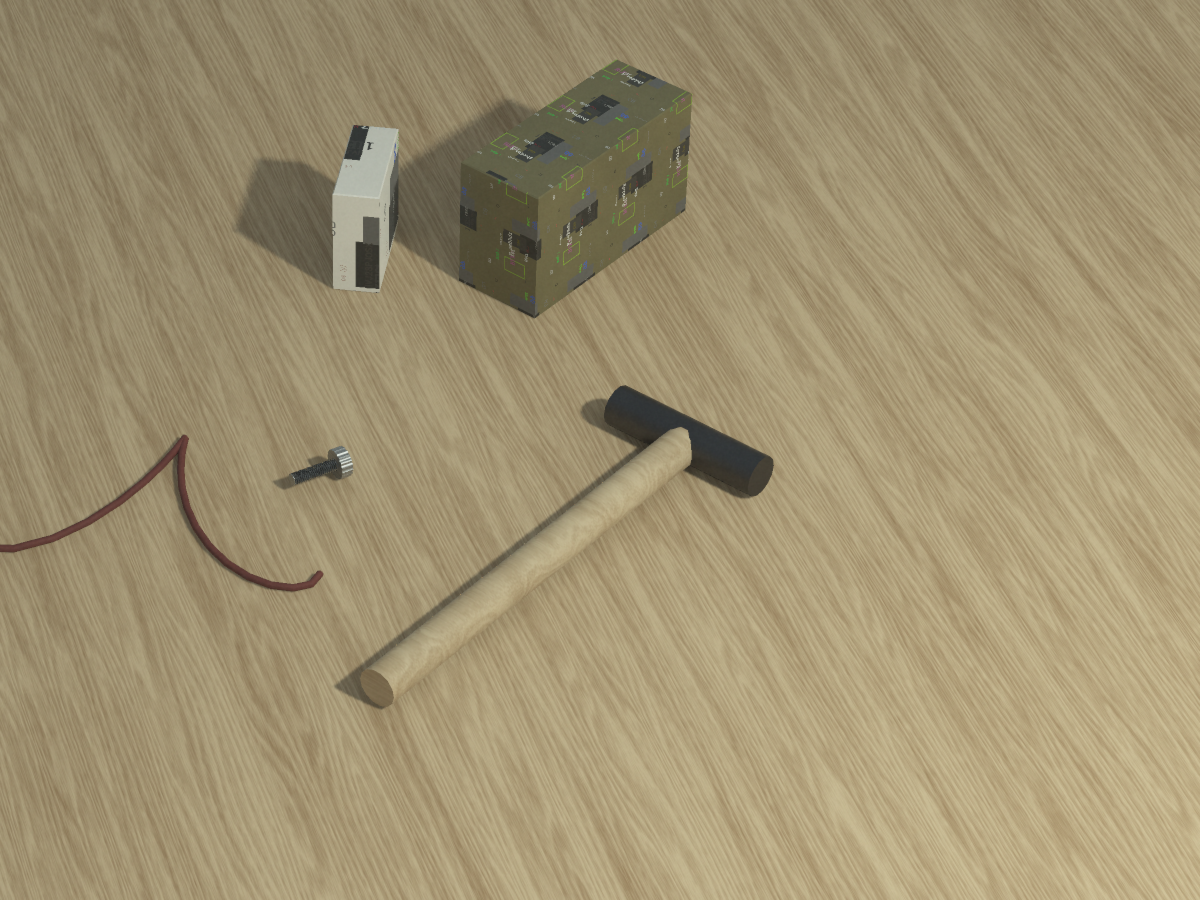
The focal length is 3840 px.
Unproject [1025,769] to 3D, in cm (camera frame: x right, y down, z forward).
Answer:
(23.9, 17.9, 215.5)

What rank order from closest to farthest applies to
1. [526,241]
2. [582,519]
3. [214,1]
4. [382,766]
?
[382,766] → [582,519] → [526,241] → [214,1]

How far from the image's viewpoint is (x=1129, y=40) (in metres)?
2.761

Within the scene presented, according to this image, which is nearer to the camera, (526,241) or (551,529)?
(551,529)

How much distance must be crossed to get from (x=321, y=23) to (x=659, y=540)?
0.614 meters

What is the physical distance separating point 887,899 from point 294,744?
344 millimetres

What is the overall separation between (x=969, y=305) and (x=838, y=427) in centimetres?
16.2

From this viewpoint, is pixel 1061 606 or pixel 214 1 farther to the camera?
pixel 214 1

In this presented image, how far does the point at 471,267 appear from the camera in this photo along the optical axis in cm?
248.6

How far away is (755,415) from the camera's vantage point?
240.1cm

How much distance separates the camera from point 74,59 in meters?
2.693

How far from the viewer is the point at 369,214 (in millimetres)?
2449

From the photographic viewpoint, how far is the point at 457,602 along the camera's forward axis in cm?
221.2

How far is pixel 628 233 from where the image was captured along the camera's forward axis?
8.279 ft

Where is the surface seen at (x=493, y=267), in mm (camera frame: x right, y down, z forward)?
(-69, -117, 2472)

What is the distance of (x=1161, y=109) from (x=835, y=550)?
554 mm

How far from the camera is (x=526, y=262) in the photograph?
2.450 meters
